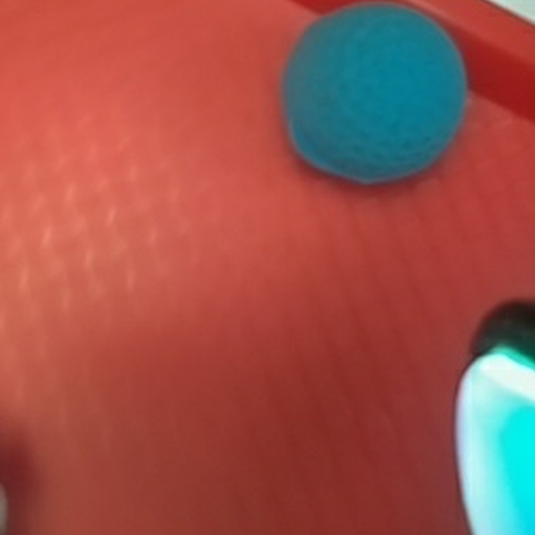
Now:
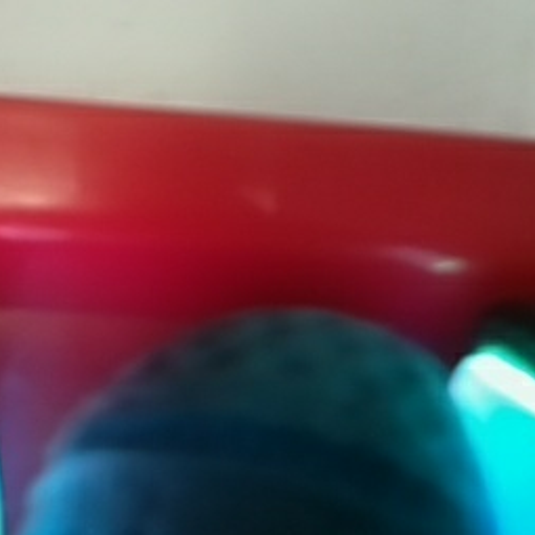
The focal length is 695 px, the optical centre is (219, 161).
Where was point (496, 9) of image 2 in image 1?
out of view
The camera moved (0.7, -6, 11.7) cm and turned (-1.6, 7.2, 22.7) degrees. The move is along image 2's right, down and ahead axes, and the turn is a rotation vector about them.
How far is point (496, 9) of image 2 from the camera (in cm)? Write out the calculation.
Match in image 1: out of view, so can't triangulate
Depth by eye: about 7.1 cm
